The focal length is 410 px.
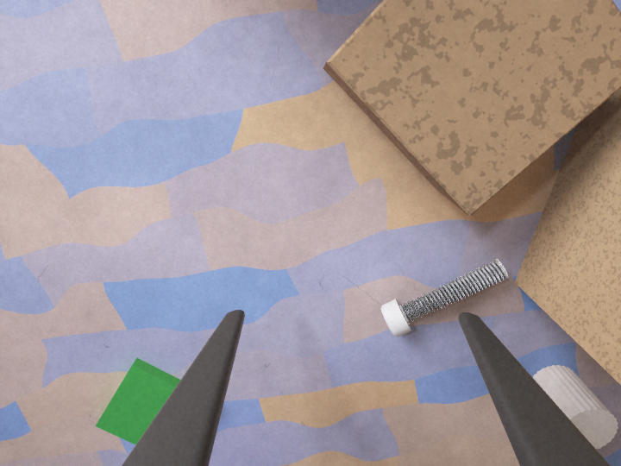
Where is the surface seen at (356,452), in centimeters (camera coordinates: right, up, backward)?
(2.5, -11.9, -22.1)

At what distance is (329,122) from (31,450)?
9.28 inches

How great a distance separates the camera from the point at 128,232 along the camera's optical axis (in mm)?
179

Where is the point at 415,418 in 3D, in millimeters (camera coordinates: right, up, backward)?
(55, -97, -213)

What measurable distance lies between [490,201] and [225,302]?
0.126 meters

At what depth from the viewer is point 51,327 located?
19.6 centimetres

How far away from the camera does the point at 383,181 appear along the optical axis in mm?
171

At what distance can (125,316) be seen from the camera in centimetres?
19.3

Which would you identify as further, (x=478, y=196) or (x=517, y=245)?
(x=517, y=245)

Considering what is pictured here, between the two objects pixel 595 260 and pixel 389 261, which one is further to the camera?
pixel 389 261

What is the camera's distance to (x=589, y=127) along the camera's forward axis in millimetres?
155

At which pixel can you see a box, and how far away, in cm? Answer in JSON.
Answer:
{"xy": [479, 83], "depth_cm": 11.8}

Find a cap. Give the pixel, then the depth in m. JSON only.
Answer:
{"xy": [578, 404], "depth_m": 0.177}

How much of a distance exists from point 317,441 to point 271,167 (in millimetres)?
149

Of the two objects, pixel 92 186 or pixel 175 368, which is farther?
pixel 175 368

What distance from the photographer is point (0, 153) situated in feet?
0.550

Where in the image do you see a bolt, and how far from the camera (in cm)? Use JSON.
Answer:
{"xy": [431, 301], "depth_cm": 17.8}

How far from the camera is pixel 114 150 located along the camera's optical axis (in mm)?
167

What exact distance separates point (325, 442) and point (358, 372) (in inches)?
1.90

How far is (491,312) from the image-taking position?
7.53 inches

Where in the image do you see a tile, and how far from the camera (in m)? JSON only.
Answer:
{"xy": [137, 401], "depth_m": 0.203}
